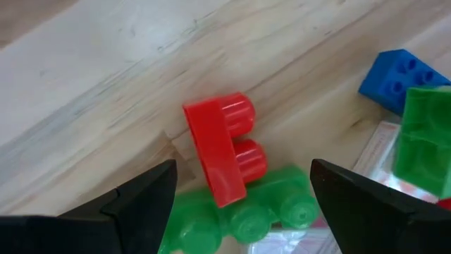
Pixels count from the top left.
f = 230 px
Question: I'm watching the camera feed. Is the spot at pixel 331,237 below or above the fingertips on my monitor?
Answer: below

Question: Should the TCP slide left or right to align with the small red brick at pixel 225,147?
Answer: left

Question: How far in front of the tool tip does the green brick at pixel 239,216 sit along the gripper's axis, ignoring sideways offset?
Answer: around 1.5 cm

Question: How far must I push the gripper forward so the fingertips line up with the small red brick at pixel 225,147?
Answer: around 2.0 cm

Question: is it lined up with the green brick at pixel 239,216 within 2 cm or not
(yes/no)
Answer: no

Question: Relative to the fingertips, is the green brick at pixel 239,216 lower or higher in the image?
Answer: lower

